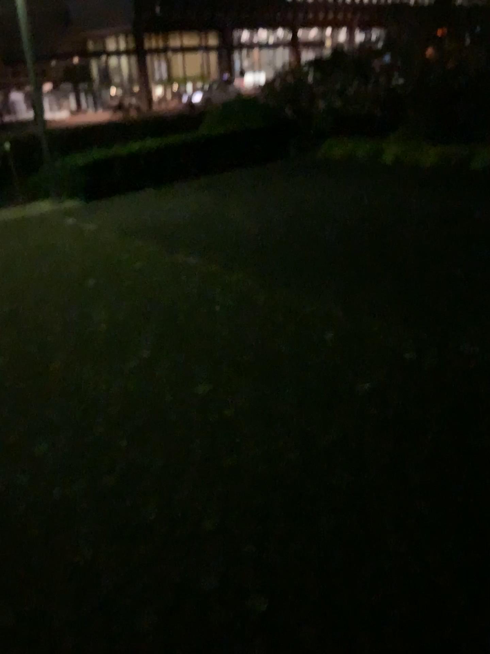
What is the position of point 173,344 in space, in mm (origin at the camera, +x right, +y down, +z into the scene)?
(-468, 166, 3678)

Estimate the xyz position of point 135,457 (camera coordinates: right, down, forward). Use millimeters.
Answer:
(-521, 658, 2652)

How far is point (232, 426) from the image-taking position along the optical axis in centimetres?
282

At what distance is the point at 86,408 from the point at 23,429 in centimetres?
34

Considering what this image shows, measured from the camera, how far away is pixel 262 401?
9.86 feet

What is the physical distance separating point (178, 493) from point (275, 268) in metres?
2.82

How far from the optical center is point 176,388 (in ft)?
10.4

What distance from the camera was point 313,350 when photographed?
3484mm

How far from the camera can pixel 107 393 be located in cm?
318

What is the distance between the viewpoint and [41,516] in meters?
2.34

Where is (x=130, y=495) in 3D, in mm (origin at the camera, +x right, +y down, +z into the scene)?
(-498, 768, 2422)

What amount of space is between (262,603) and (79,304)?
311cm

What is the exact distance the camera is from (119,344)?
372 centimetres

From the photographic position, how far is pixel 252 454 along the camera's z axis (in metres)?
2.61

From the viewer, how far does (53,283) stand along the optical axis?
16.3ft
